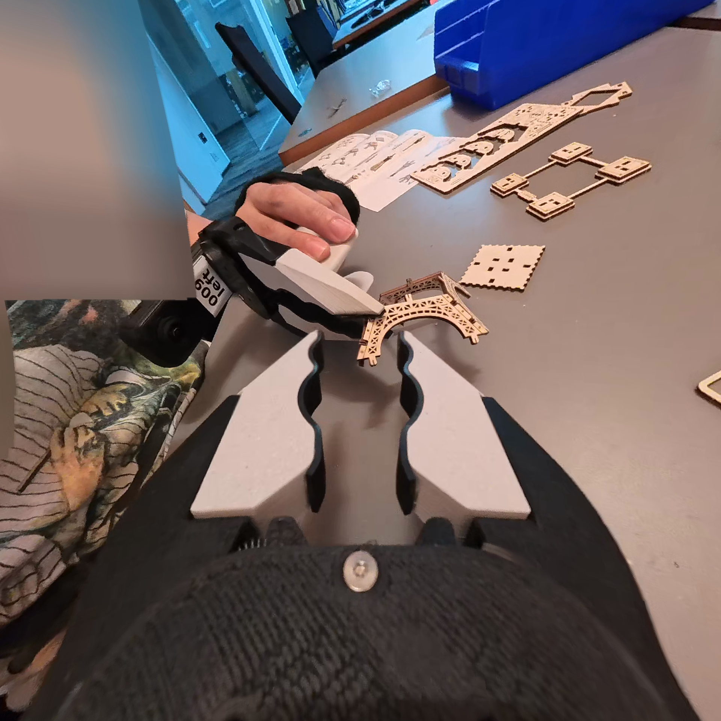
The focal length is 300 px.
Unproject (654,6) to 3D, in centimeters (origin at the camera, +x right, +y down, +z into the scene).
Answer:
(34.1, -41.0, 35.1)

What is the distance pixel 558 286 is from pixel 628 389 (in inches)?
3.21

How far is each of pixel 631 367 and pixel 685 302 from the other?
0.052 metres

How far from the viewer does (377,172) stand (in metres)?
0.429

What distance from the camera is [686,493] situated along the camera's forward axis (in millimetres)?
118

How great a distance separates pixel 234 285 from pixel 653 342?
269 mm

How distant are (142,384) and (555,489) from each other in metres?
0.300

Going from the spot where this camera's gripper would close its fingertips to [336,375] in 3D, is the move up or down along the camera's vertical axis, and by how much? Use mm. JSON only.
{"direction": "down", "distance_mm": 26}

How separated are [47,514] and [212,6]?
20.683 ft

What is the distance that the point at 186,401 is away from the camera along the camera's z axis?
27.2cm

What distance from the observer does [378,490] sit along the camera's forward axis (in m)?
0.164

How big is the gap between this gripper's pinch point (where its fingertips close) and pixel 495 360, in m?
0.089

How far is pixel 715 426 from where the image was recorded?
0.127 m

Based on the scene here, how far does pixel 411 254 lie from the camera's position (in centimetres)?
28.5

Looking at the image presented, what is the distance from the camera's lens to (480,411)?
87mm

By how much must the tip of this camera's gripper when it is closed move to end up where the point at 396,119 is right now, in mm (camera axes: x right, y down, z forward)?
(66, -431, 406)

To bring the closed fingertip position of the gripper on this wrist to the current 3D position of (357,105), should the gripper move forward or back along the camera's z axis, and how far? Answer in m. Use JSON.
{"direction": "forward", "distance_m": 0.493}

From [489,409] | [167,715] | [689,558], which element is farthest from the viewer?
[689,558]

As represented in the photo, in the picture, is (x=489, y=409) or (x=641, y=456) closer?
(x=489, y=409)

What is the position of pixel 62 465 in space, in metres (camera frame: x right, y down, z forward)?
(-0.201, 0.071, 0.204)

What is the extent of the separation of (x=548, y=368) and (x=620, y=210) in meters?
0.149

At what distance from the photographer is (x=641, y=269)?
0.604ft

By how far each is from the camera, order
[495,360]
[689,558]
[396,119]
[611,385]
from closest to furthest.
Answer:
1. [689,558]
2. [611,385]
3. [495,360]
4. [396,119]

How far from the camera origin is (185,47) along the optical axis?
3.887 metres

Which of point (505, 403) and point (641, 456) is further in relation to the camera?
point (505, 403)

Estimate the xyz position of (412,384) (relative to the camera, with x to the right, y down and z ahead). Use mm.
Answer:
(17, 8, 99)

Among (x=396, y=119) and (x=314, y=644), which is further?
(x=396, y=119)
